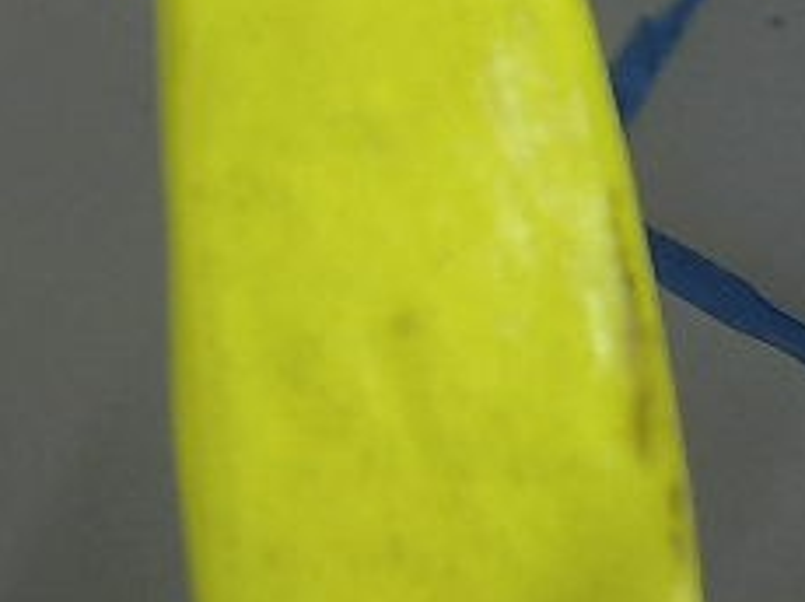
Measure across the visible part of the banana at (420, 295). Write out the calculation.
Real size ≈ 3.9 cm
Edge pixels: (172, 324), (648, 269)
Size in the image = √((648 - 172)² + (324 - 269)²) = 479 px
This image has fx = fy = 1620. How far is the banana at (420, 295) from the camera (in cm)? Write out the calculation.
Distance = focal length · real size / size in the image = 1620 · 3.9 / 479 = 13.2 cm
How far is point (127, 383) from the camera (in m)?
0.368
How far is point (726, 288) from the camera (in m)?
0.340
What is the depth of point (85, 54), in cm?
38.7
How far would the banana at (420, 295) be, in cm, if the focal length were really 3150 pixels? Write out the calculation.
Distance = focal length · real size / size in the image = 3150 · 3.9 / 479 = 25.6 cm
